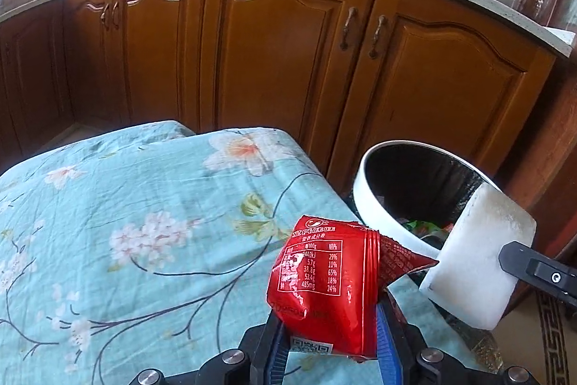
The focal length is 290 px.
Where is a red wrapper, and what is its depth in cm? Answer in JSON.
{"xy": [329, 273], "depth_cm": 10.4}
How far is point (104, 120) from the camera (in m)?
0.916
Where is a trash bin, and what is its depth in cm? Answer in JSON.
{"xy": [408, 179], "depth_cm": 36.3}
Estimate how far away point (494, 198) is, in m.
0.153
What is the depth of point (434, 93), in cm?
60.1
